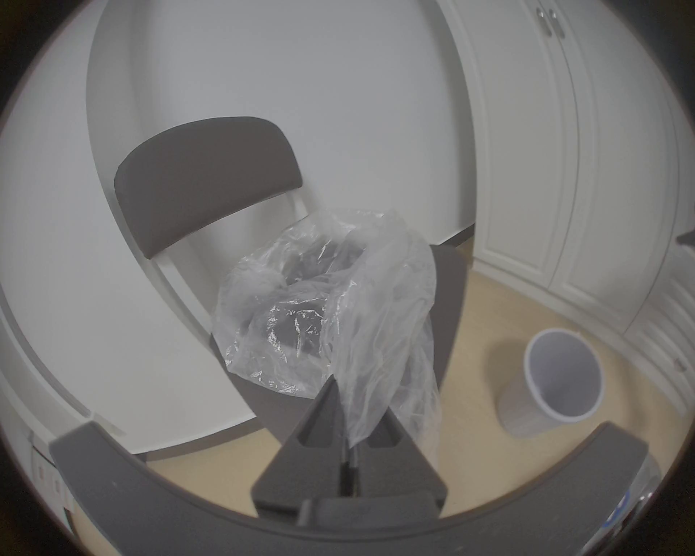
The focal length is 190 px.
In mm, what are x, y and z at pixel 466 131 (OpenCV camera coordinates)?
(649, -804, 747)

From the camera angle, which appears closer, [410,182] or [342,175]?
[342,175]

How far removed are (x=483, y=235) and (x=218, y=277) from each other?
1079 millimetres

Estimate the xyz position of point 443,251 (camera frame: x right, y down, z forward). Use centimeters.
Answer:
(18.3, -5.2, 32.9)

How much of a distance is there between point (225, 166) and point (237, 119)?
11.8 centimetres

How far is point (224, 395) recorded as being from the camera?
39.1 centimetres

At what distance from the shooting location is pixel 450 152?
2.484ft

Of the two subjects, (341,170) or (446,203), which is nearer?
(341,170)

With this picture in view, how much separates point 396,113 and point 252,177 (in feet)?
2.030

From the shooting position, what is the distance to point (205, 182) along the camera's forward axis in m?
0.259

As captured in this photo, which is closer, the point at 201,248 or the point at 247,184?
the point at 247,184

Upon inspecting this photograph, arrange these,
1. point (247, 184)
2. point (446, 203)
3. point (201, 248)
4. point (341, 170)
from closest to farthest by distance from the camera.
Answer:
point (247, 184), point (201, 248), point (341, 170), point (446, 203)

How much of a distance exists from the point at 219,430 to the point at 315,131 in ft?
3.307

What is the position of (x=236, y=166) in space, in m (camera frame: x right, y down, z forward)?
(-0.215, -0.218, 0.298)

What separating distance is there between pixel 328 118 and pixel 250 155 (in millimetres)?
331

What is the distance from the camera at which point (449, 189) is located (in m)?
0.852

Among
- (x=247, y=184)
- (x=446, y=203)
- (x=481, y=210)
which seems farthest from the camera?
(x=446, y=203)

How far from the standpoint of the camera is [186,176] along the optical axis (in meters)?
0.230

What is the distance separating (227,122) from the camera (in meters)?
0.263

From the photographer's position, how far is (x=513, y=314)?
0.612 m

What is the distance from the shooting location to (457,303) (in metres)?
0.228

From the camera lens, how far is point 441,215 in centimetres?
89.5

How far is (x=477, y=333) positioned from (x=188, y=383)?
3.028 ft
